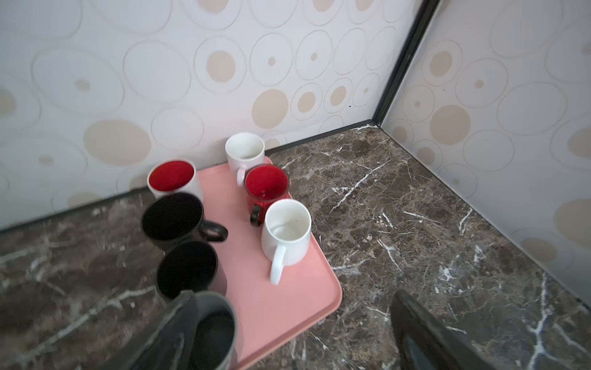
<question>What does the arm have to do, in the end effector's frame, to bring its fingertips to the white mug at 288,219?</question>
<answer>0.5 cm to the left; 14.3 cm down; 26.4 cm forward</answer>
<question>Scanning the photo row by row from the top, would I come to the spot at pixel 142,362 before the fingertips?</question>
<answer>no</answer>
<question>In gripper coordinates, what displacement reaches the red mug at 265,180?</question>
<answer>5.2 cm to the left; 10.0 cm down; 33.3 cm forward</answer>
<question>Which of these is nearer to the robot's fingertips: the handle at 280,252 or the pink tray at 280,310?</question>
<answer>the handle</answer>
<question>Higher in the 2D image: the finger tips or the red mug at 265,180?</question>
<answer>the red mug at 265,180</answer>
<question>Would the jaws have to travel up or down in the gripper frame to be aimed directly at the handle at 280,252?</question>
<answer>down</answer>
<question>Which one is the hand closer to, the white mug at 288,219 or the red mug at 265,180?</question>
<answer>the white mug</answer>
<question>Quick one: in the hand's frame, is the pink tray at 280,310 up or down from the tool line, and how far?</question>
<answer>24.5 cm down</answer>
